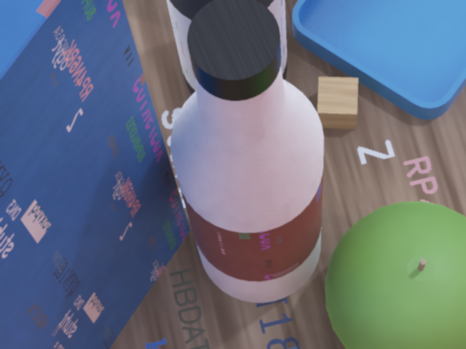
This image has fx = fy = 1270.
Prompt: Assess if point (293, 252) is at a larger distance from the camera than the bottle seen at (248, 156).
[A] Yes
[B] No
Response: [A] Yes

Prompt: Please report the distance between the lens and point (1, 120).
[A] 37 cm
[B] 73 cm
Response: [A] 37 cm

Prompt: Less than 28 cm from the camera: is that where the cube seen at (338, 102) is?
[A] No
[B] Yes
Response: [A] No

